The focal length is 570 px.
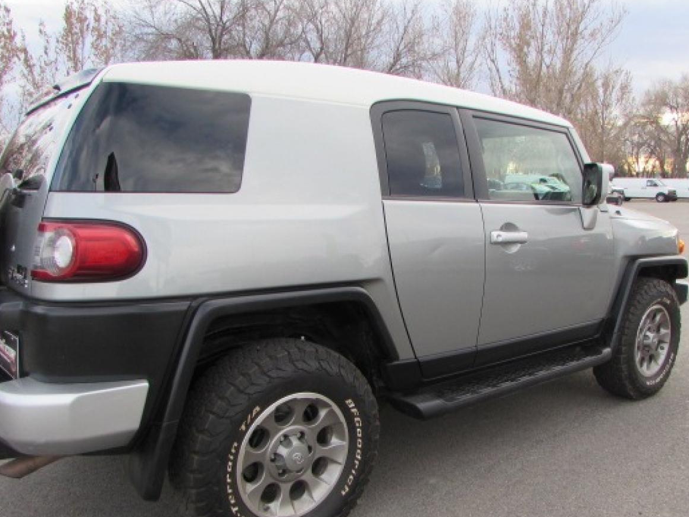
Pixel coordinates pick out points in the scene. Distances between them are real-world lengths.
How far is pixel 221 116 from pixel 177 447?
1279 mm

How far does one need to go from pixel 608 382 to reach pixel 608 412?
0.22 meters

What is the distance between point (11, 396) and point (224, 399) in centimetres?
68

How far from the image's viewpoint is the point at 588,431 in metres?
3.47

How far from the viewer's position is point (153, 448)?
2054 mm

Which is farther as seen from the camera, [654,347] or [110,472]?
[654,347]

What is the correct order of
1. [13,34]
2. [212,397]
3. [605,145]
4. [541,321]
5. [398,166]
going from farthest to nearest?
[605,145]
[13,34]
[541,321]
[398,166]
[212,397]

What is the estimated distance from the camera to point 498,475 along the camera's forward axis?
2.97 m

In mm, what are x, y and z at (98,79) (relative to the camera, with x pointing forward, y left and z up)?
(2127, 887, 645)

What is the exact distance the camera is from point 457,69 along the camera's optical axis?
28.2 meters

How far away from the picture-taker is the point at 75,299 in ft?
6.25

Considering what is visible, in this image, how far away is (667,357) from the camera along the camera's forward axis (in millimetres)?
4045

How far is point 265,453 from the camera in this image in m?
2.28

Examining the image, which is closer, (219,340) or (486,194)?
(219,340)

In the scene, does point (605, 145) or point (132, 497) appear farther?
point (605, 145)

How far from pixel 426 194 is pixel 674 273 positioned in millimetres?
2607

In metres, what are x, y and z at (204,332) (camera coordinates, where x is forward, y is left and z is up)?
(2.03, 0.50, -0.26)

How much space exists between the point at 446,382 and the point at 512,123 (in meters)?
1.56

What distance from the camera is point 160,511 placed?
274 centimetres

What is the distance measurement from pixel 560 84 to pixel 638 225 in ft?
85.3

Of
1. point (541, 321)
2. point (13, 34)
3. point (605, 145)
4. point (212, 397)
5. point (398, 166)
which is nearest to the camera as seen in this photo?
point (212, 397)

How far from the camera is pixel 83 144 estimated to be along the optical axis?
201cm

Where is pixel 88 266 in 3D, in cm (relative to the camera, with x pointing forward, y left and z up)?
(190, 84, -3)
